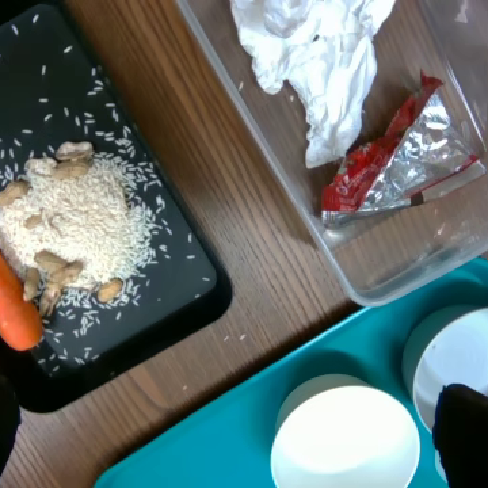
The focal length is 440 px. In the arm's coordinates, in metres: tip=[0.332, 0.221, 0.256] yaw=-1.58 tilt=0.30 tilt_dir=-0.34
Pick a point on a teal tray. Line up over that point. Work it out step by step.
Teal tray: at (209, 453)
Going straight down, the gripper lands at: (195, 230)
Offset right in the image ≈ 0.012 m
Offset up in the image ≈ -0.199 m
Image right, in the arm's axes = (cos(yaw), sin(yaw)) = (cos(-1.58), sin(-1.58)) = (-0.009, -1.000)
Image up, in the arm's axes = (-sin(yaw), cos(yaw)) = (1.000, -0.009)
Move = offset right × image right + offset up × image up = 0.012 × (-0.009, -1.000) + (-0.199) × (1.000, -0.009) = (-0.199, -0.010) m
Target = tip + move = (0.332, 0.221) + (-0.199, -0.010) = (0.133, 0.211) m
Distance to move = √((-0.199)² + (-0.010)²) = 0.199 m
Already lined up (within 0.02 m)? 0.199 ≥ 0.02, so no
